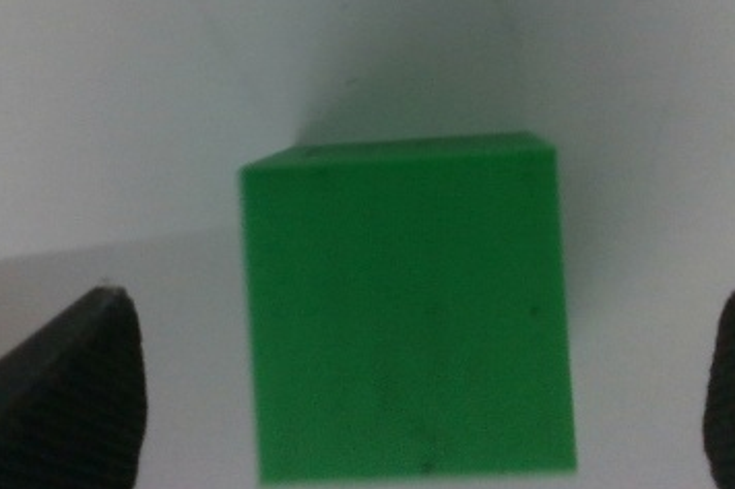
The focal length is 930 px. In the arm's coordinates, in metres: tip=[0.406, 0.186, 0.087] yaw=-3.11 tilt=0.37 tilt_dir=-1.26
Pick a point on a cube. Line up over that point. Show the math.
Cube: pixel (405, 304)
Going straight down, the gripper lands at: (432, 324)
Error right in the image ~ -0.005 m
Error up in the image ~ 0.003 m
Image right, in the arm's axes = (cos(yaw), sin(yaw)) = (cos(-3.11), sin(-3.11)) = (-1.000, -0.032)
Image up, in the arm's axes = (-sin(yaw), cos(yaw)) = (0.032, -1.000)
Move = error right * image right + error up * image up = -0.005 * (-1.000, -0.032) + 0.003 * (0.032, -1.000) = (0.005, -0.003) m
New position = tip + move = (0.406, 0.186) + (0.005, -0.003) = (0.411, 0.183) m
Distance to move = sqrt(0.005**2 + (-0.003)**2) = 0.006 m
Already lined up (within 0.02 m)? 0.006 < 0.02, so yes
